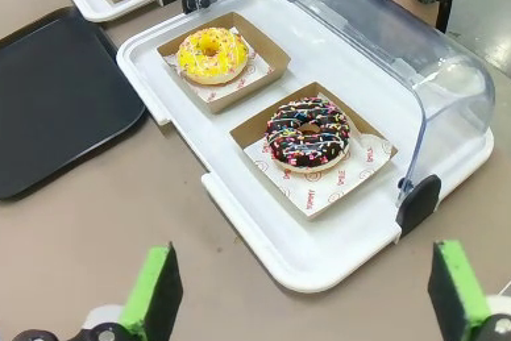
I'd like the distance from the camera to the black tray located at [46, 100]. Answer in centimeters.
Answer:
approximately 62.9 centimeters
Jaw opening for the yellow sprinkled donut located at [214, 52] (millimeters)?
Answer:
approximately 95 millimeters
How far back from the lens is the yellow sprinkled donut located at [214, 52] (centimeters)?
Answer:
approximately 63.6 centimeters
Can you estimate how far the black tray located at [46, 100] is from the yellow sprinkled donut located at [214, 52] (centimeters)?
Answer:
approximately 25.8 centimeters
